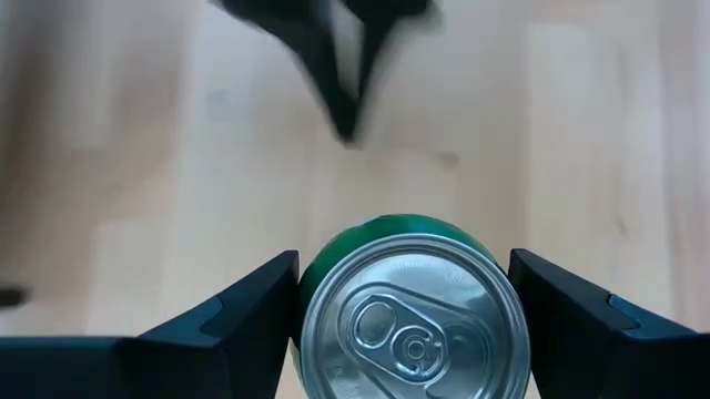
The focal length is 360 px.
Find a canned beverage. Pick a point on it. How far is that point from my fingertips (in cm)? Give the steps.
Where the fingertips would meet: at (391, 266), depth ≈ 11.0 cm
Canned beverage: at (413, 331), depth ≈ 7.8 cm
Forward = object depth - fingertip depth = 7.8 - 11.0 = -3.2 cm
Right of the fingertips ≈ 0.2 cm
Down from the fingertips ≈ 0.9 cm
Total distance = sqrt(forward^2 + right^2 + down^2) = sqrt((-3.2)^2 + 0.2^2 + 0.9^2) = 3.3 cm
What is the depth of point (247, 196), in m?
0.239
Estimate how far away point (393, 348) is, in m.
0.078
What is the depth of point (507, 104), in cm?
24.5
